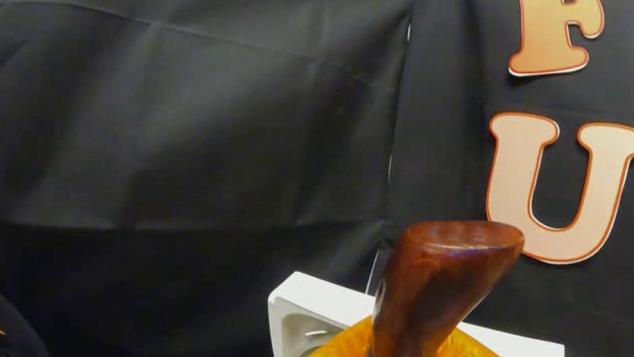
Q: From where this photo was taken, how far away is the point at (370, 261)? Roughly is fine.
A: 82 centimetres
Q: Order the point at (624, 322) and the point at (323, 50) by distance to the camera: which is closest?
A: the point at (624, 322)
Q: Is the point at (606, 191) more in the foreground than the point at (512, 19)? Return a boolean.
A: true
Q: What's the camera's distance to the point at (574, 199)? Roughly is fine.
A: 42 centimetres
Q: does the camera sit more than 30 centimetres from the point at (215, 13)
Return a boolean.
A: true
